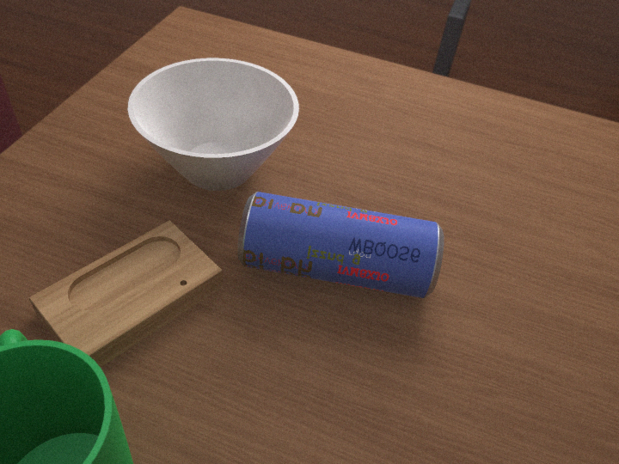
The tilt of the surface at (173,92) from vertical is 27 deg.
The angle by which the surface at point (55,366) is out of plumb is 1 deg.
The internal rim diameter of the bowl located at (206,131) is 5 inches.
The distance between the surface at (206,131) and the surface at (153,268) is 6 inches.
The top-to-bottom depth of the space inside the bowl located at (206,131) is 2 inches.
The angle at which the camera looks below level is 47 deg.
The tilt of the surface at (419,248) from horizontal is 28 deg.
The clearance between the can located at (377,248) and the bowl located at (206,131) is 1 inch.
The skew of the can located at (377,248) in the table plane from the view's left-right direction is 9 deg.
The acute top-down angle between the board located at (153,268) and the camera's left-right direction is 44 deg.
